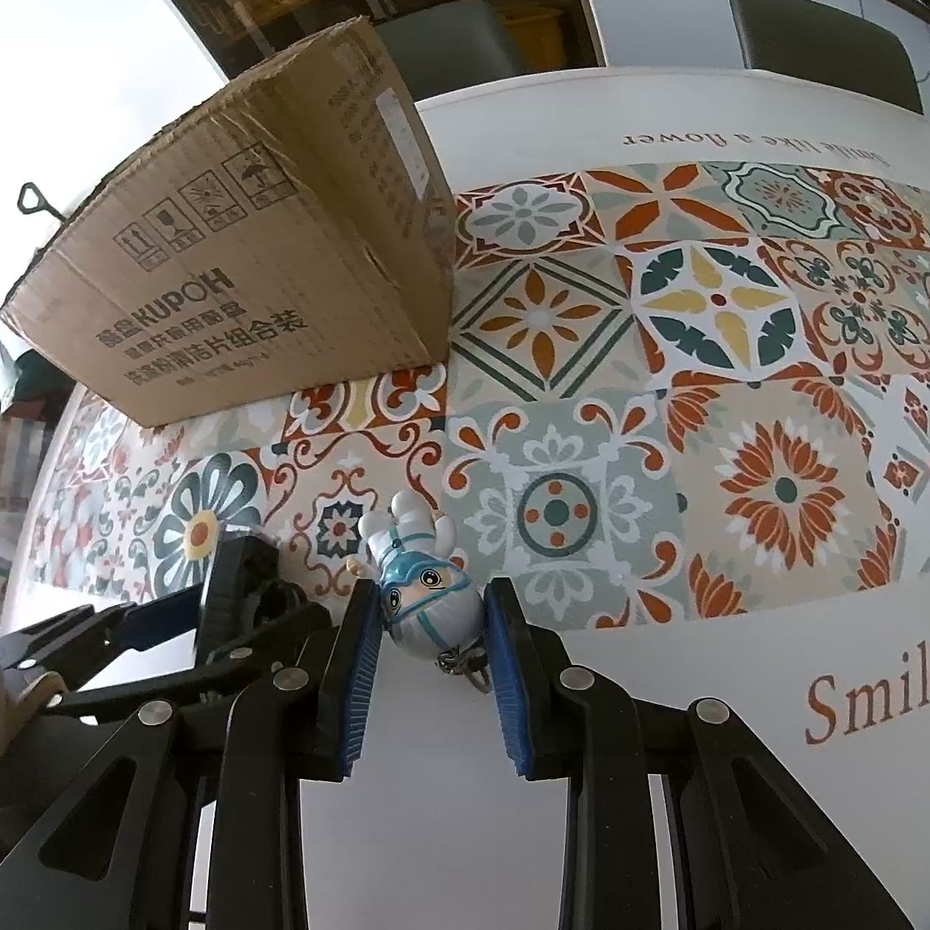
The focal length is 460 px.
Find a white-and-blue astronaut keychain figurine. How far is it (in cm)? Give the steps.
Location: (431, 603)
Edges: (385, 627), (468, 576)
Apparent span = sqrt((468 - 385)**2 + (627 - 576)**2) = 97 px
True span ~ 2.5 cm
Distance = focal length * true span / apparent span = 460 * 2.5 / 97 = 11.9 cm
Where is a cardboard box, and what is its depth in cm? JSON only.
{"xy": [270, 246], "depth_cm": 14.6}
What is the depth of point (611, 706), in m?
0.069
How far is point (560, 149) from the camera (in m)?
0.278
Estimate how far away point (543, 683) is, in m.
0.077
